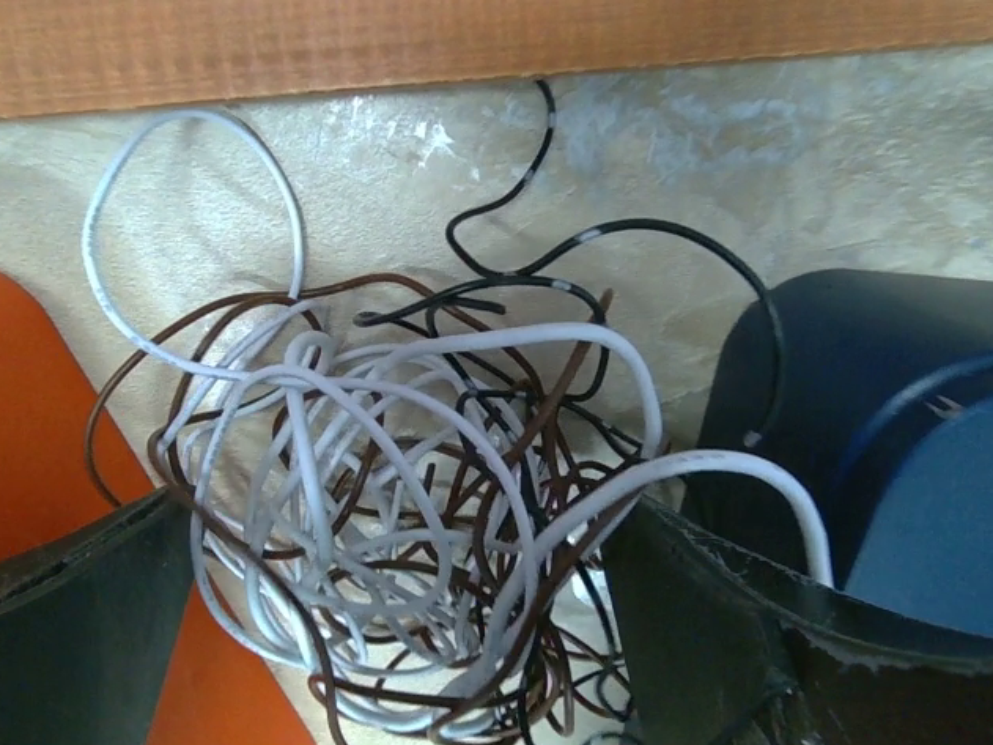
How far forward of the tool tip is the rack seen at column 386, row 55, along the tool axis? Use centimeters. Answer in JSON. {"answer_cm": 3.2}
